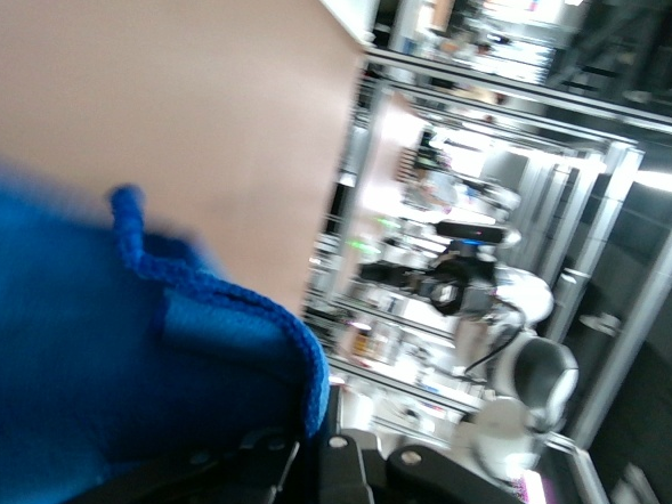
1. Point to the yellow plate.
no yellow plate visible
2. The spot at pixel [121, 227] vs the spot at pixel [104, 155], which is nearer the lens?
the spot at pixel [121, 227]
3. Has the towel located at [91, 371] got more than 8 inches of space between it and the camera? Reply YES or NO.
NO
